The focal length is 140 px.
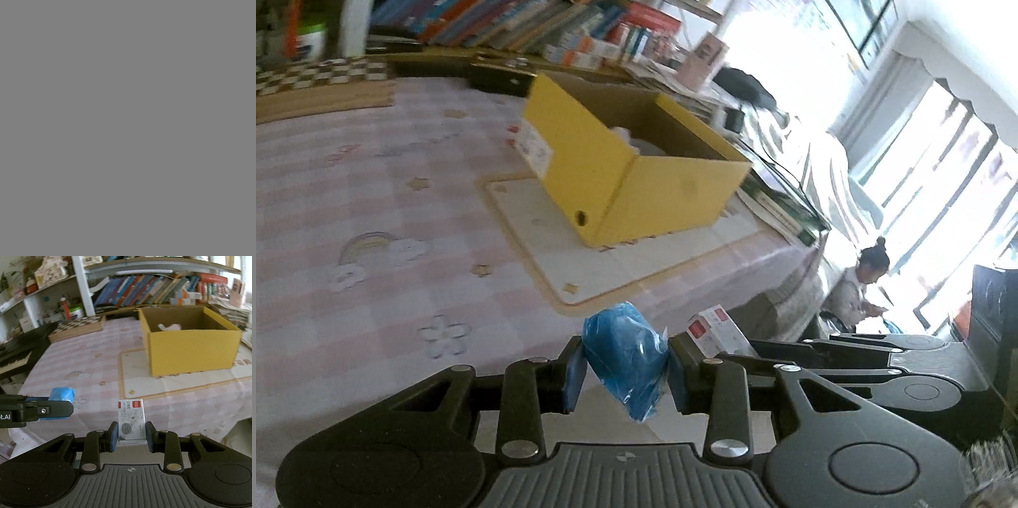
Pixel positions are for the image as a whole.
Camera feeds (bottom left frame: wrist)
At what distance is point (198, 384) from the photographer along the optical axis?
1.010 feet

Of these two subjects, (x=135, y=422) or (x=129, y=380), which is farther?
(x=129, y=380)

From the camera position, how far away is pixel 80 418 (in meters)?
0.31

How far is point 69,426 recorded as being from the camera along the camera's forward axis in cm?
33.6

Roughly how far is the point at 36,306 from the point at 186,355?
1.01m

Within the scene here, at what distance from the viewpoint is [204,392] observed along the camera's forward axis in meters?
0.29

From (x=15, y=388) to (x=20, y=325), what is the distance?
596mm

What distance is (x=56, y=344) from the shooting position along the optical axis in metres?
0.63

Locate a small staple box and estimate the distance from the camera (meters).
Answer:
(131,421), 0.145 meters

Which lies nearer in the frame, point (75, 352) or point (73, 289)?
point (75, 352)

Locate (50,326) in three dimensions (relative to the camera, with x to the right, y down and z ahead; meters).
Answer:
(-0.431, -0.319, 0.704)

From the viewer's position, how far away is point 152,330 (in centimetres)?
47.4

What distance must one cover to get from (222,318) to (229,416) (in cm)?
28.8

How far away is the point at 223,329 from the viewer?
1.051ft

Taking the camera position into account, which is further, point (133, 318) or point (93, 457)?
point (133, 318)

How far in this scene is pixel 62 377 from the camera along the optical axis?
41.5 centimetres

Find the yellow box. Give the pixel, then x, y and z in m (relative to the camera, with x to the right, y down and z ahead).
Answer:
(189, 349), at (0.139, -0.074, 0.291)

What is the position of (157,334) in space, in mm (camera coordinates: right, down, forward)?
(61, -93, 270)

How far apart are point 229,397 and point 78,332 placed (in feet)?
2.10
